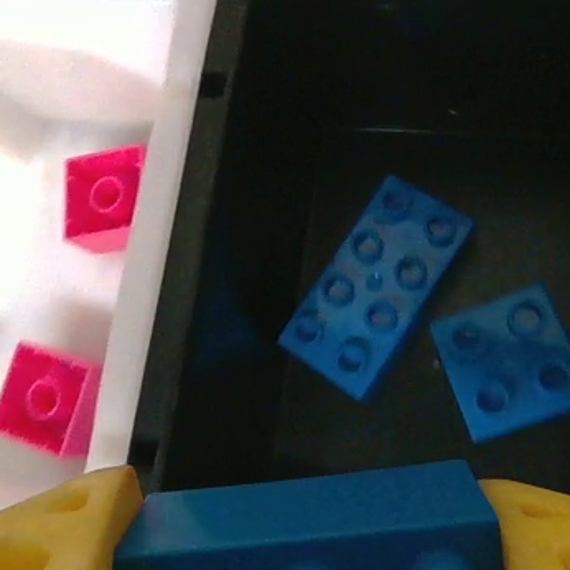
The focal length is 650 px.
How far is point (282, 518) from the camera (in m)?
0.076
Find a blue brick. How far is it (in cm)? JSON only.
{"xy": [351, 323], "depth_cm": 19.3}
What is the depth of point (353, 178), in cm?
22.5
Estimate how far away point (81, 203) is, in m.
0.229
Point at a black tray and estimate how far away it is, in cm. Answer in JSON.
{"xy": [549, 93], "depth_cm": 18.2}
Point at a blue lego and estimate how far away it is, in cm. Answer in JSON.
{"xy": [361, 565], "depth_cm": 7.2}
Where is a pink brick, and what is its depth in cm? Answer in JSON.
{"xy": [46, 401], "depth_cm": 21.6}
